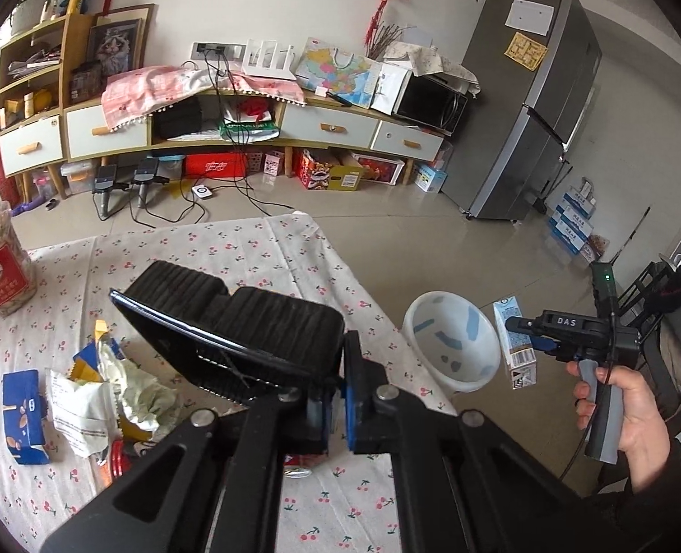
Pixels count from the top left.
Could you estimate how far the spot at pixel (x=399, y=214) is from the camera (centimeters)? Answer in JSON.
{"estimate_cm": 132}
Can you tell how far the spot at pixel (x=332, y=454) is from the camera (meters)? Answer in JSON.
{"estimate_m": 0.23}
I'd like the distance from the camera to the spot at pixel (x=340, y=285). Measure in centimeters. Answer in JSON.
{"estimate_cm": 41}
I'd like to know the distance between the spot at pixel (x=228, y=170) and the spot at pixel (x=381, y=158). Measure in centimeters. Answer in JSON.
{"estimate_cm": 81}
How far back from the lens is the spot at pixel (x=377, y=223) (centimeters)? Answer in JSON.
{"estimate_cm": 119}
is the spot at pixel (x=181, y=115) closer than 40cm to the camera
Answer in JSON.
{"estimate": false}
